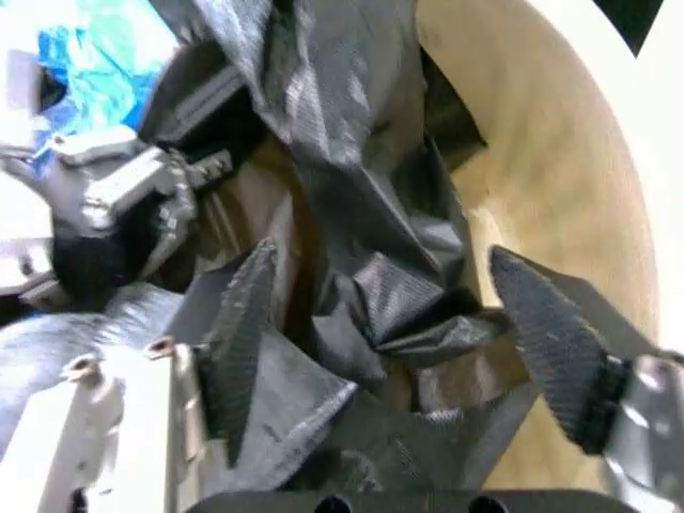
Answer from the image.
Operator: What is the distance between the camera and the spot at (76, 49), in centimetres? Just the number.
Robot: 53.1
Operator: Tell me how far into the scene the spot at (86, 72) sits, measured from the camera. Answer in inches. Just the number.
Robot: 20.9
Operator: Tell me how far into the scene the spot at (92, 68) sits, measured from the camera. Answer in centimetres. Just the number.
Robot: 52.8
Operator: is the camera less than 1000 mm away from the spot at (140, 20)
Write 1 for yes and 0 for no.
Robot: 1
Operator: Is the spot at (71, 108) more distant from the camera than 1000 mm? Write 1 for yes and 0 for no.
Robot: 0
